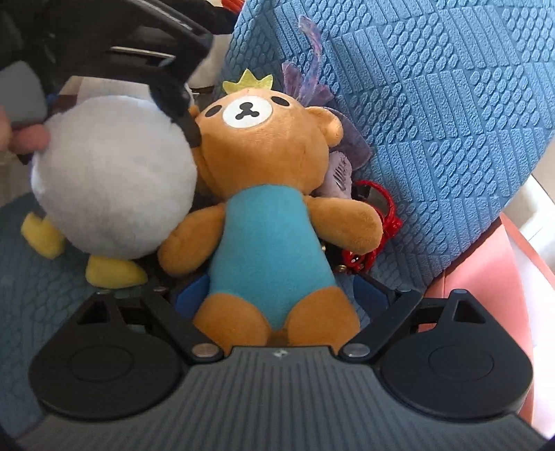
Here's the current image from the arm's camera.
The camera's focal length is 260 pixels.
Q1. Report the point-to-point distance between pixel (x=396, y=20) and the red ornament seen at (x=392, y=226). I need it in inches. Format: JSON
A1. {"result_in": 7.8}

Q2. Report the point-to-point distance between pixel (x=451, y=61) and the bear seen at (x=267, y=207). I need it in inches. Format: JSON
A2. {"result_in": 8.0}

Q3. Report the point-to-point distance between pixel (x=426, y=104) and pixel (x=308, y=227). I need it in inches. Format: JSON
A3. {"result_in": 6.4}

